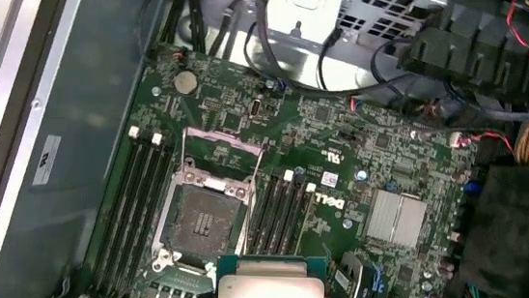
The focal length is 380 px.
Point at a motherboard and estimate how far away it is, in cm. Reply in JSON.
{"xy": [234, 163], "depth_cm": 33.6}
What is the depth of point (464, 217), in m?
0.329
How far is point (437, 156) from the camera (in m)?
0.338
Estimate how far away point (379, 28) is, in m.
0.331
